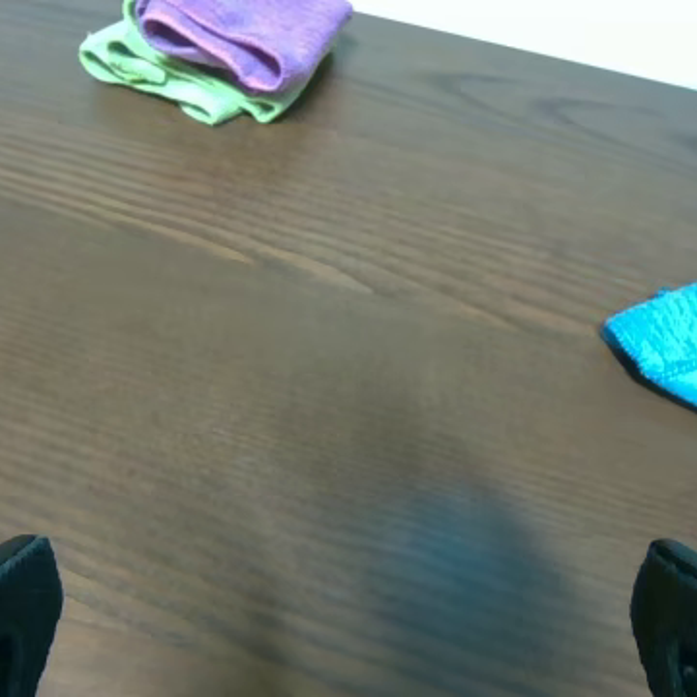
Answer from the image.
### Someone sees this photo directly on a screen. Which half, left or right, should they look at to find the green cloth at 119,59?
left

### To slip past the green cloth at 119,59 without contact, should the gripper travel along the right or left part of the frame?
right

